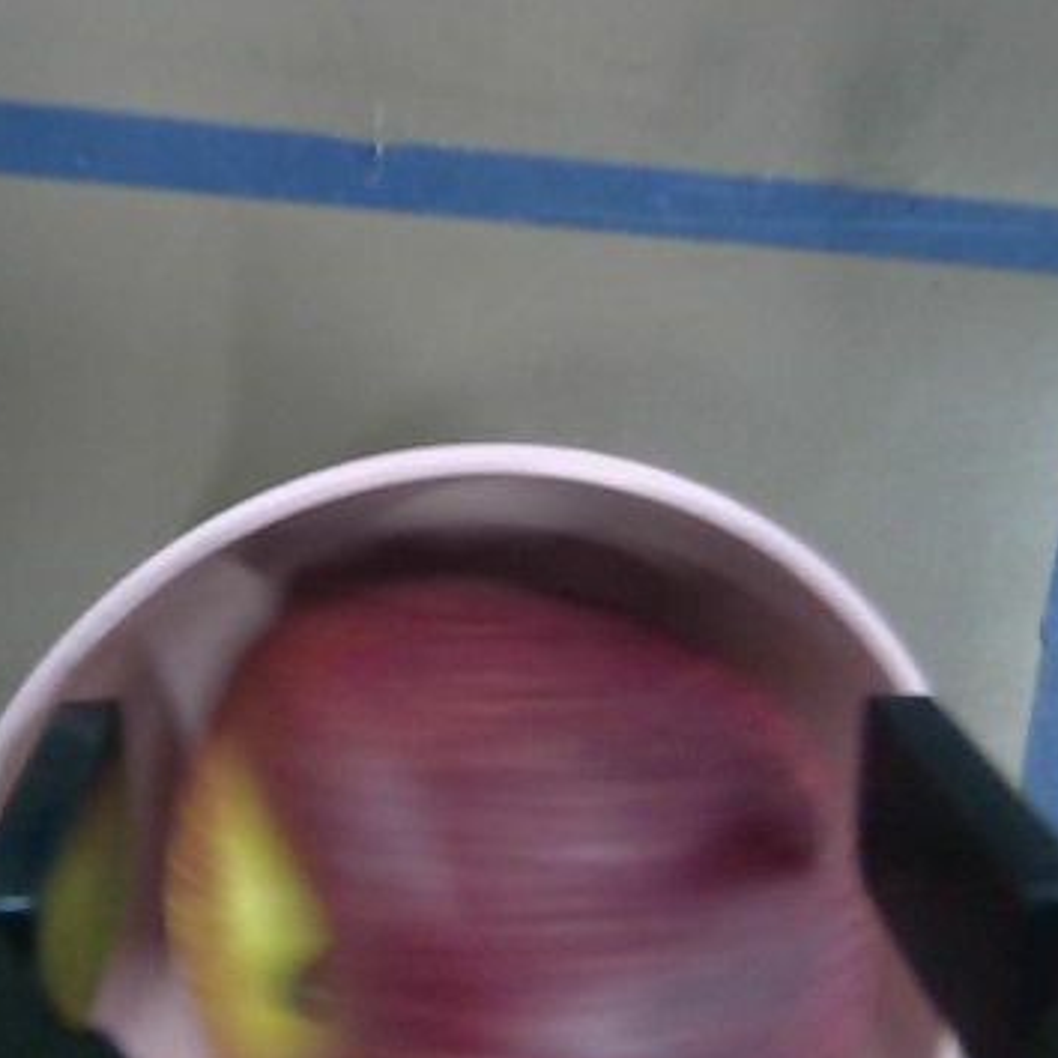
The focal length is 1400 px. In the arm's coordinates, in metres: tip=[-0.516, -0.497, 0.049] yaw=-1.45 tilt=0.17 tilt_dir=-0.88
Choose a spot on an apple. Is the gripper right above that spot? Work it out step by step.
Apple: pixel (515, 865)
Where the gripper would land: (489, 758)
Offset right in the picture ≈ 0.001 m
Offset up in the picture ≈ -0.009 m
Picture right, in the arm's axes = (cos(yaw), sin(yaw)) = (cos(-1.45), sin(-1.45)) = (0.121, -0.993)
Picture up, in the arm's axes = (-sin(yaw), cos(yaw)) = (0.993, 0.121)
Move = offset right · picture right + offset up · picture up = 0.001 · (0.121, -0.993) + (-0.009) · (0.993, 0.121) = (-0.009, -0.002) m
Target = tip + move = (-0.516, -0.497) + (-0.009, -0.002) = (-0.525, -0.499) m
Distance to move = √((-0.009)² + (-0.002)²) = 0.009 m
Lined up (within 0.02 m)? 0.009 < 0.02, so yes
